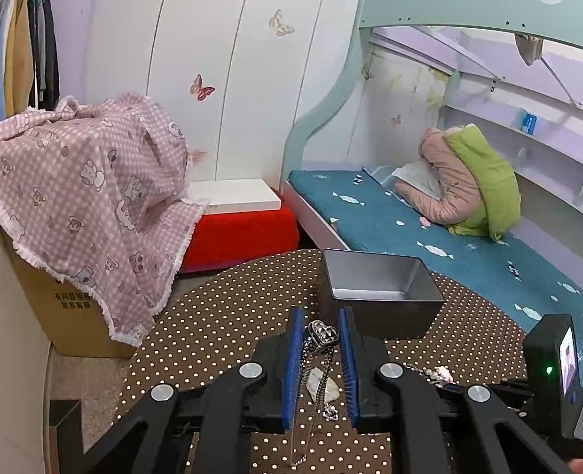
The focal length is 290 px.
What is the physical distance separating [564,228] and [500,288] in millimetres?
770

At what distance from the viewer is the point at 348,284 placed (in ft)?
1.292

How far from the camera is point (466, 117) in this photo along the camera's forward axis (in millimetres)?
1609

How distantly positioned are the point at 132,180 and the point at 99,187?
17.3cm

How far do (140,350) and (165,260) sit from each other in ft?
2.775

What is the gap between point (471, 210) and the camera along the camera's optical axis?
1.214 m

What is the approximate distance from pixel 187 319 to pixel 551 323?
0.362m

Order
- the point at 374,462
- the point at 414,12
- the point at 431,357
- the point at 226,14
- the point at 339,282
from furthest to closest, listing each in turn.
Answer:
1. the point at 226,14
2. the point at 414,12
3. the point at 339,282
4. the point at 431,357
5. the point at 374,462

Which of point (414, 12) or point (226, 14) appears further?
point (226, 14)

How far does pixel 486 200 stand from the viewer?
117.2cm

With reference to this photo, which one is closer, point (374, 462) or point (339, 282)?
point (374, 462)

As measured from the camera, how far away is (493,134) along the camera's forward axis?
1.432m

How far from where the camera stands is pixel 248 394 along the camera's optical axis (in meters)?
0.067

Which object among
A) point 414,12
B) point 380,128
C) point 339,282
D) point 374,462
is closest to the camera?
point 374,462

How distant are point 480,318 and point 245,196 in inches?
46.36

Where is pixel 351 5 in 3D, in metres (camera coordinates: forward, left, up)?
(1.203, -0.296, 1.295)

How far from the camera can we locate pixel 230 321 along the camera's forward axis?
328 mm

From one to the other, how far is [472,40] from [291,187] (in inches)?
67.93

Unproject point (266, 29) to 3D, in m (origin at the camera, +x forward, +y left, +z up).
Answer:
(1.169, 0.150, 1.030)

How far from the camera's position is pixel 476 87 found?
4.970 ft

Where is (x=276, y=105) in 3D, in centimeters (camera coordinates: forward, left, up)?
(142.1, 9.2, 69.8)

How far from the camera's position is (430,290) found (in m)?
0.334

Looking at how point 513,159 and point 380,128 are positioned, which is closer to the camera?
point 513,159
